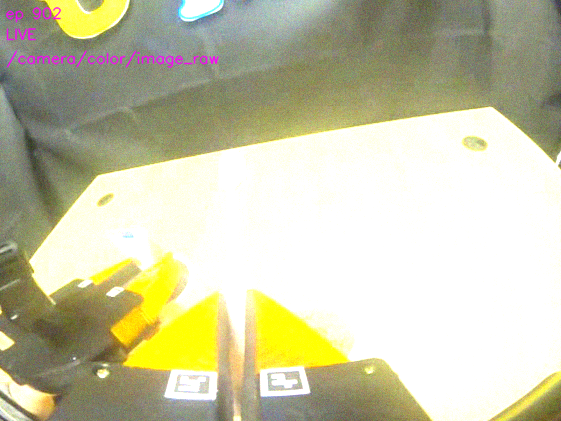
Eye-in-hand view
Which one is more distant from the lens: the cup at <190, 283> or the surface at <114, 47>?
The surface at <114, 47>.
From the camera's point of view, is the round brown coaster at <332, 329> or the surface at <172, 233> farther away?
The surface at <172, 233>.
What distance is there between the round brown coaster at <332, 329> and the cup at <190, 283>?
144 mm.
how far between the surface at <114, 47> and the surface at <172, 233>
580 mm.
